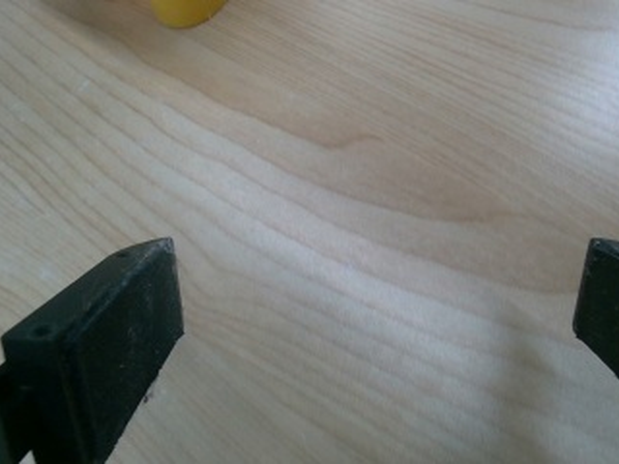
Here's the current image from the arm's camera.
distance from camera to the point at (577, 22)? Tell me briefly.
Roughly 6.2 in.
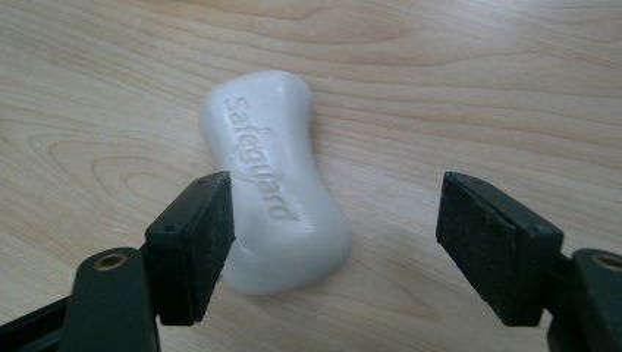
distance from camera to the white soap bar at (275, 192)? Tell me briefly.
Roughly 4.6 in.
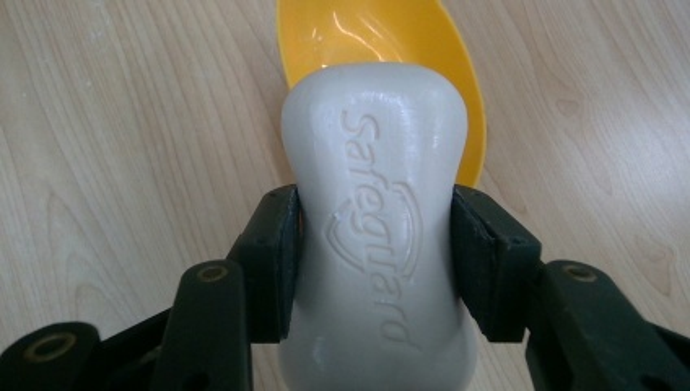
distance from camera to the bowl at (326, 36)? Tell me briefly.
Roughly 6.7 in.
